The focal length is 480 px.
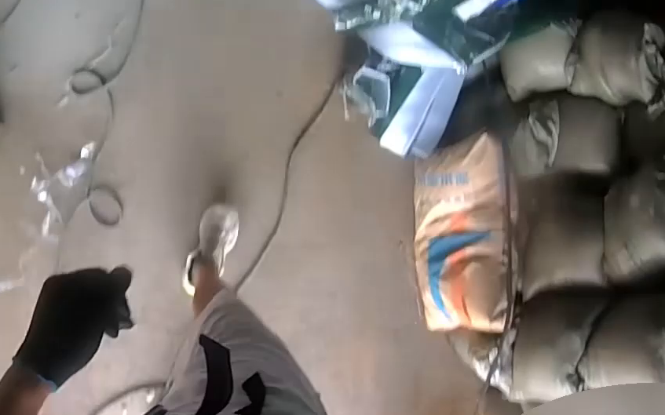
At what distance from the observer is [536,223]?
4.514 feet

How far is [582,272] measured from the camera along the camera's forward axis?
1.243m

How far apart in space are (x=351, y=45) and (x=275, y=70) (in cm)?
26.3

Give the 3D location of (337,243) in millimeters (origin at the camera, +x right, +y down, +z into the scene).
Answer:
(16, 109, 1493)

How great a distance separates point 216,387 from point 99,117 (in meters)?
1.135

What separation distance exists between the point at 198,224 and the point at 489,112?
948 millimetres

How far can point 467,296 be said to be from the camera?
133.6 cm

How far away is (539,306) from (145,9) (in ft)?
5.020

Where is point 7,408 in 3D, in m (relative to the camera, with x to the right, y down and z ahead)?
(-0.273, 0.178, 0.321)

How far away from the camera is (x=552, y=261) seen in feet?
4.347

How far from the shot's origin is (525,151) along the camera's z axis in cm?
139.7

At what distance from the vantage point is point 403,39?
1452mm

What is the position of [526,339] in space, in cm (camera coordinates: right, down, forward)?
(59.0, 36.5, 130.4)

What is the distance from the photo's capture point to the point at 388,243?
1.543m

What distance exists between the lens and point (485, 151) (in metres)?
1.370

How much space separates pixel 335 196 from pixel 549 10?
929mm

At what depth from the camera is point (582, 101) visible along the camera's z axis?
1.358m
